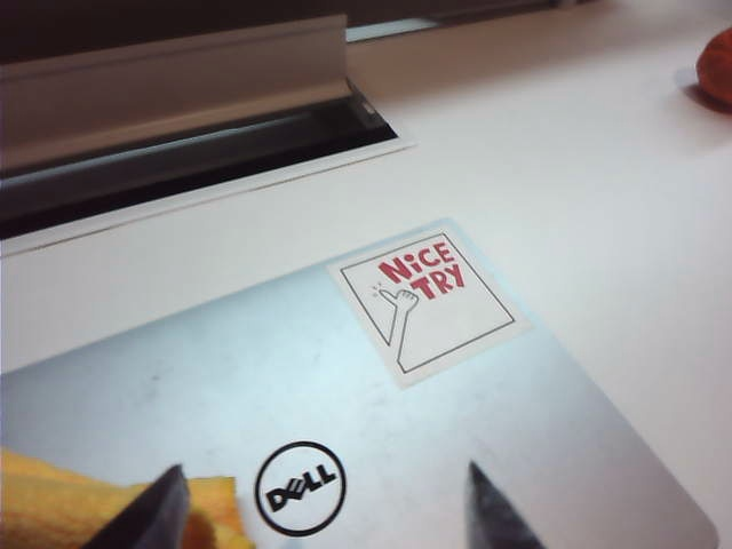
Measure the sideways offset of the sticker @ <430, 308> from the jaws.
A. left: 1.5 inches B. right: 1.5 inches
B

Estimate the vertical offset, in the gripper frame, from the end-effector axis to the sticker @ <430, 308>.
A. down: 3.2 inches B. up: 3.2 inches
A

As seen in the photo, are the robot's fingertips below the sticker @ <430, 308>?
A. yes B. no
A

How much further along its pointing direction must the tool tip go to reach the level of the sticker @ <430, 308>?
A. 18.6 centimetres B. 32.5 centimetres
A

